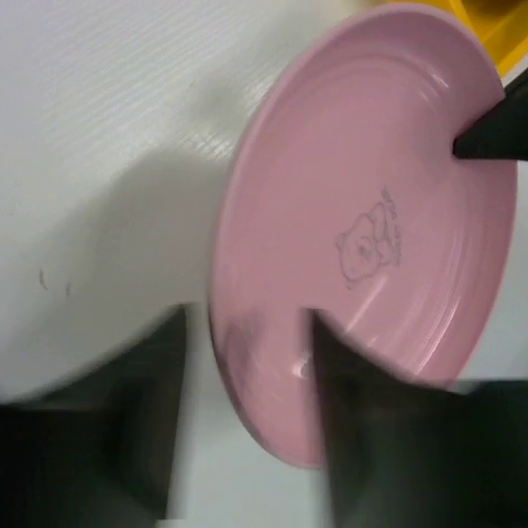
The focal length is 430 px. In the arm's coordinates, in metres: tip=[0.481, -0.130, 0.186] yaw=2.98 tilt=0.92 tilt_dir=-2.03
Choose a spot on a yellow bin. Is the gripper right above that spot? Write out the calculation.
Yellow bin: at (508, 26)
Going straight down, the gripper lands at: (239, 313)
Gap right in the image ~ 0.285 m
Gap up in the image ~ 0.226 m
Image right, in the arm's axes = (cos(yaw), sin(yaw)) = (cos(2.98), sin(2.98)) = (-0.987, 0.161)
Image up, in the arm's axes = (-sin(yaw), cos(yaw)) = (-0.161, -0.987)
Move = gap right * image right + gap up * image up = 0.285 * (-0.987, 0.161) + 0.226 * (-0.161, -0.987) = (-0.318, -0.177) m
New position = tip + move = (0.481, -0.130) + (-0.318, -0.177) = (0.163, -0.307) m
Distance to move = sqrt((-0.318)**2 + (-0.177)**2) = 0.364 m
Lined up (within 0.02 m)? 0.364 >= 0.02, so no
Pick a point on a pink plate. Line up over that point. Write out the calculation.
Pink plate: at (354, 219)
Going straight down, the gripper lands at: (239, 313)
Gap right in the image ~ 0.061 m
Gap up in the image ~ 0.039 m
Image right, in the arm's axes = (cos(yaw), sin(yaw)) = (cos(2.98), sin(2.98)) = (-0.987, 0.161)
Image up, in the arm's axes = (-sin(yaw), cos(yaw)) = (-0.161, -0.987)
Move = gap right * image right + gap up * image up = 0.061 * (-0.987, 0.161) + 0.039 * (-0.161, -0.987) = (-0.066, -0.029) m
New position = tip + move = (0.481, -0.130) + (-0.066, -0.029) = (0.415, -0.159) m
Distance to move = sqrt((-0.066)**2 + (-0.029)**2) = 0.072 m
Already lined up (within 0.02 m)? 0.072 >= 0.02, so no
